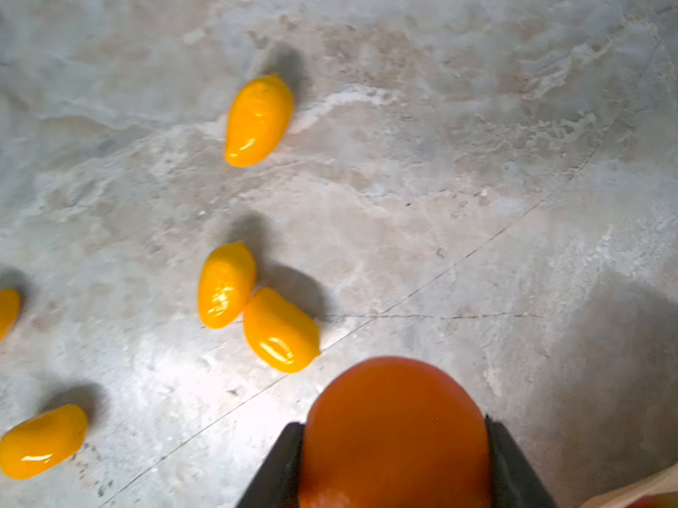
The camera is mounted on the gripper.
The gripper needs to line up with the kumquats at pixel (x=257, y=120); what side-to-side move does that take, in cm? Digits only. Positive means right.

-5.4

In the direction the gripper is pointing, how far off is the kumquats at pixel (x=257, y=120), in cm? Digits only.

10.1

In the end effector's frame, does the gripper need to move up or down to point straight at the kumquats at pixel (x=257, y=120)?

up

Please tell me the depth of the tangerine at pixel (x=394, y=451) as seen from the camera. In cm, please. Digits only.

7.7

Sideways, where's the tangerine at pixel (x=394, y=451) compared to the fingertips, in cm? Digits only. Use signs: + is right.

+0.1

